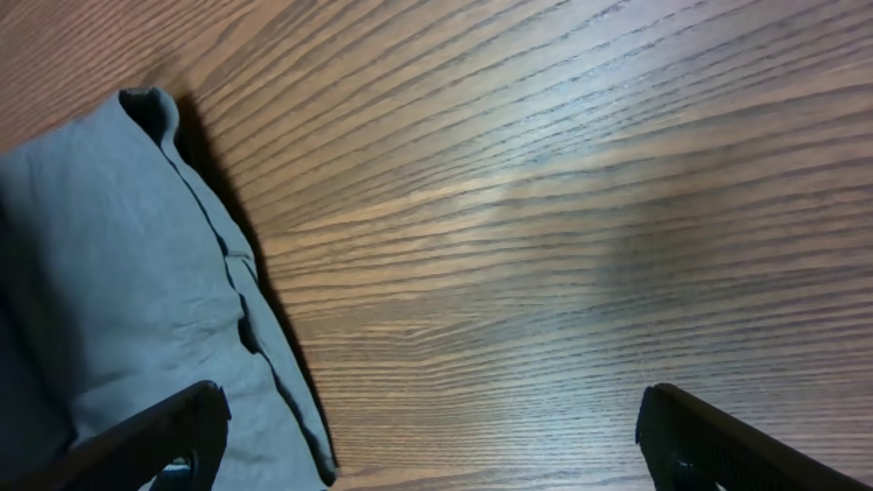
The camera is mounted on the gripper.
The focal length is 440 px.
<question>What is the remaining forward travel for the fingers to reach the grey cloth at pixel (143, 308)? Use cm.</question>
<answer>about 18.0 cm</answer>
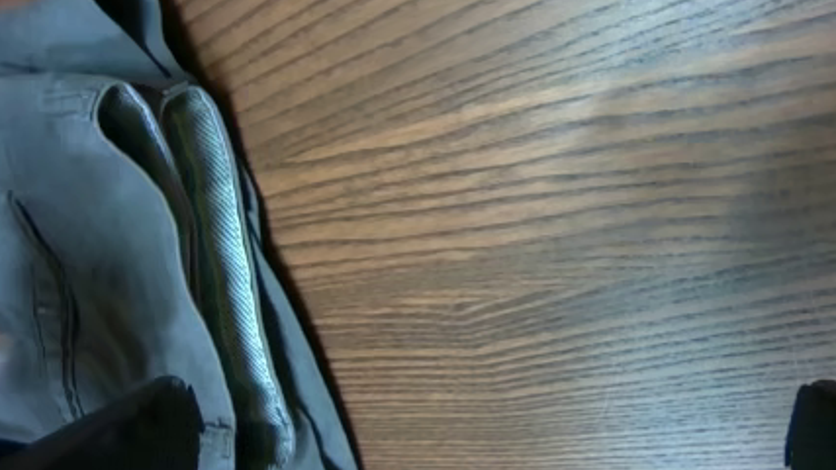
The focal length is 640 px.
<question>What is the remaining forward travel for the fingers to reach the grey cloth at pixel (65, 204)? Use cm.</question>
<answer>about 17.5 cm</answer>
